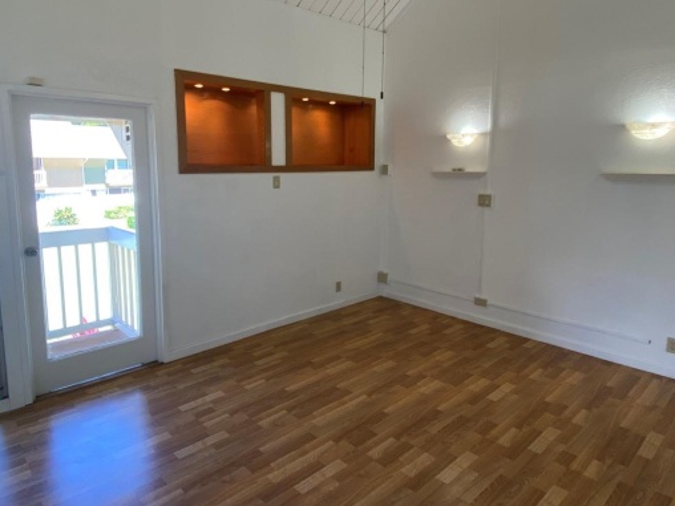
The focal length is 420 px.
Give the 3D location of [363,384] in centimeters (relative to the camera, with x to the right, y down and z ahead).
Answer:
(18, 96, 332)

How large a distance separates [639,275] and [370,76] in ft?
10.5

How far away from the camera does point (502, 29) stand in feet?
12.7

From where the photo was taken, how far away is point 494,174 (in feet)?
13.7

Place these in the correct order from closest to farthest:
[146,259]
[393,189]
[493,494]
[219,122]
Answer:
[493,494] < [146,259] < [219,122] < [393,189]

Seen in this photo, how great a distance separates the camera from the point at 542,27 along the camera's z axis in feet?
12.0

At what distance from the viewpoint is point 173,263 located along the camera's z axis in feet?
11.3

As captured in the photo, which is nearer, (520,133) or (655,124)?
(655,124)

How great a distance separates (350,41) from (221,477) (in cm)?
415

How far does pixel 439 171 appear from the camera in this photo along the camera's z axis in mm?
4516

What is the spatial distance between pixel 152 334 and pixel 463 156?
3.40 m

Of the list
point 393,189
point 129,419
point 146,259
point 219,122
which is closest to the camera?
point 129,419

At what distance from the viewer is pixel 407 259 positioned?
5043 millimetres

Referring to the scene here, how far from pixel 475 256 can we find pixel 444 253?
0.34m

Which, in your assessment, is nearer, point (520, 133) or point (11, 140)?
point (11, 140)

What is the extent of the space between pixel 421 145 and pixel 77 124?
3.35 m

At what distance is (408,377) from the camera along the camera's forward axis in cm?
343

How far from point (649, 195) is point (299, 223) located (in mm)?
2953

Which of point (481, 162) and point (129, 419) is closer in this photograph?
point (129, 419)

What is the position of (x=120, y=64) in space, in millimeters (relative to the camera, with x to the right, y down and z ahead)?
(-1611, -1401, 2875)

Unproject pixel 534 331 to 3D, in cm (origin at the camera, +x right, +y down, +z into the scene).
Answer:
(183, 70, 423)

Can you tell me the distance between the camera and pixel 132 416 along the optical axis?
2807mm

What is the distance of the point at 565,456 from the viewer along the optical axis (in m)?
2.63
